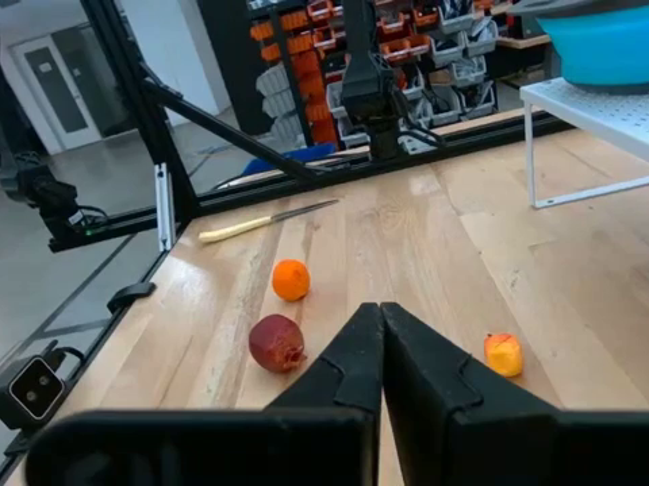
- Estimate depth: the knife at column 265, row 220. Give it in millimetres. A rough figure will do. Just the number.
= 664
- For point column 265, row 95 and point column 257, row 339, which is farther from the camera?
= point column 265, row 95
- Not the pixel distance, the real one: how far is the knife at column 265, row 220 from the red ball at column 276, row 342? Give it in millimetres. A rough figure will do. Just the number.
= 335
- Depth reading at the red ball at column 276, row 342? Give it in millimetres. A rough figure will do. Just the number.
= 354
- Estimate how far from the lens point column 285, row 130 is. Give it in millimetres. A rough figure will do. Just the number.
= 2914
